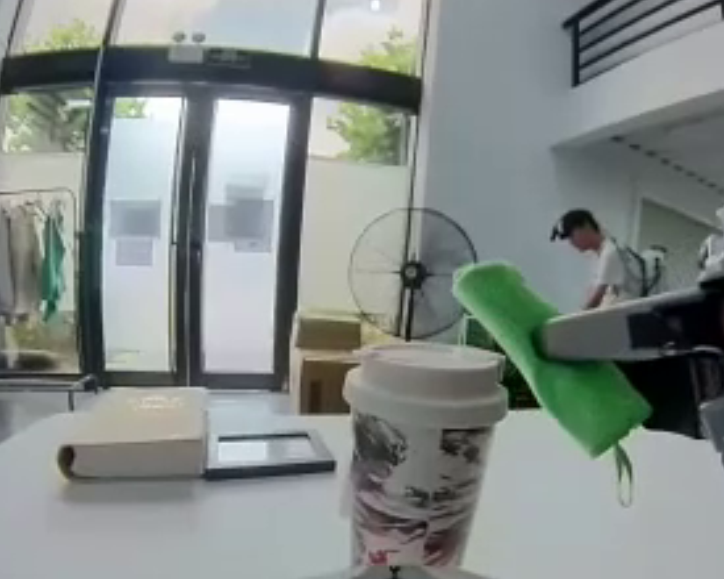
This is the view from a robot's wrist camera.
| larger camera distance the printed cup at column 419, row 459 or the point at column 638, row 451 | The point at column 638, row 451. |
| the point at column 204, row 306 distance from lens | 3.12 m. |
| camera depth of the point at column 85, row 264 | 2.86 m. |
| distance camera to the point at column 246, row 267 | 3.18 m. |
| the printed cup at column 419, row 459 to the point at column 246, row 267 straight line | 3.16 m. |
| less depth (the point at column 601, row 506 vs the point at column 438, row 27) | The point at column 601, row 506. |
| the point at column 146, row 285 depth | 3.01 m. |
